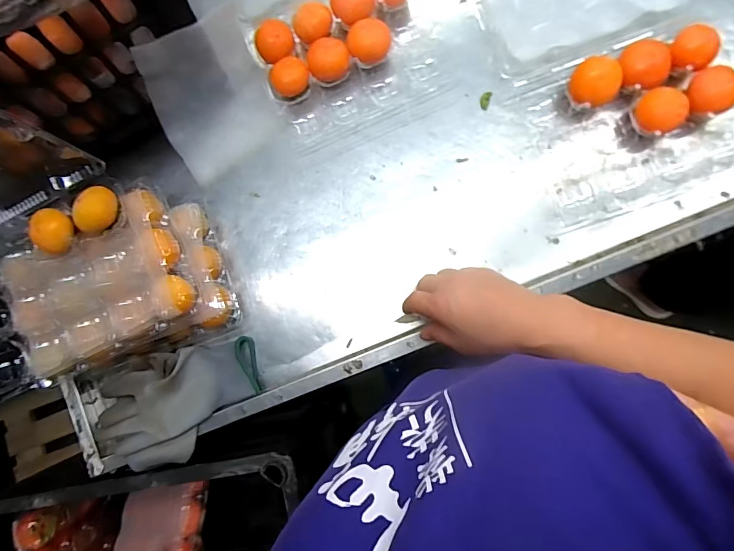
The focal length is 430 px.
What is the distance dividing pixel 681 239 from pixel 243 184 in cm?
50.6

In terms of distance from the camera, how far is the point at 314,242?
1.754 feet

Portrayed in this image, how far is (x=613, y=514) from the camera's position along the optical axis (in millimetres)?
156

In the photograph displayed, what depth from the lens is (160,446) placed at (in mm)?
478

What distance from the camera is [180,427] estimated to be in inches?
19.02

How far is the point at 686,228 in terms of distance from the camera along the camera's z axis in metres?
0.486

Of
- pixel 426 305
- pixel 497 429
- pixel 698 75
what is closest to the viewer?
pixel 497 429

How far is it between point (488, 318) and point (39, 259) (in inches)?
18.15

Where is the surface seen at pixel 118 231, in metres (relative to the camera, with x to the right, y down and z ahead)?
(-0.265, -0.047, 0.435)

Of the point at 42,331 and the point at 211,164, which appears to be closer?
the point at 42,331

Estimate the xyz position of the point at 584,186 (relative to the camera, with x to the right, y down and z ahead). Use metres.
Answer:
(0.248, -0.102, 0.516)

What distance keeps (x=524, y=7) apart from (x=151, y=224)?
1.669ft

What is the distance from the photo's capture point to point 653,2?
0.519m

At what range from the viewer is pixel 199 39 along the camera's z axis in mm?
468

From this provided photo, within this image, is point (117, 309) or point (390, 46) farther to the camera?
point (390, 46)

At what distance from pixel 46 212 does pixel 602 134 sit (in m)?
0.621

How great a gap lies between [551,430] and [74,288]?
467 mm

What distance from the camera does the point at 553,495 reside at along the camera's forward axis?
0.173 m

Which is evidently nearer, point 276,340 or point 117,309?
point 117,309

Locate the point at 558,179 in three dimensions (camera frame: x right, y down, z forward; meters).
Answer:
(0.219, -0.110, 0.519)

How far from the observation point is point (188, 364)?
0.494 metres

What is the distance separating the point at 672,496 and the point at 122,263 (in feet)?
1.579

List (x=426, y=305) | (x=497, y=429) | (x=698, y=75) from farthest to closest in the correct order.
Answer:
(x=698, y=75) → (x=426, y=305) → (x=497, y=429)
